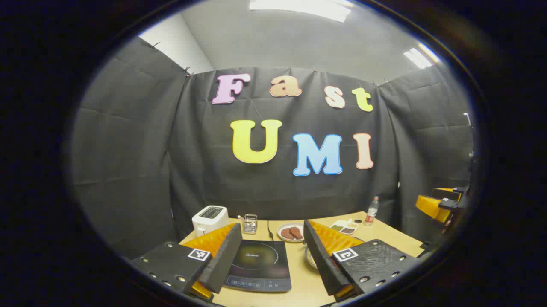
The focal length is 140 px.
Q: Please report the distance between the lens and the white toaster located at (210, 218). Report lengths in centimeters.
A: 55.6 cm.
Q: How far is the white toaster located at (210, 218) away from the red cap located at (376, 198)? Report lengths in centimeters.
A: 100.7 cm.
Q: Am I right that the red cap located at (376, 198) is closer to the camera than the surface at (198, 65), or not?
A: Yes.
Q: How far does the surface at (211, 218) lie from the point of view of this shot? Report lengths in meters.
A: 0.570 m.
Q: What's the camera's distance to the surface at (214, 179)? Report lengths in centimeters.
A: 92.1 cm.
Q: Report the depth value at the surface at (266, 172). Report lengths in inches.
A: 36.7 in.
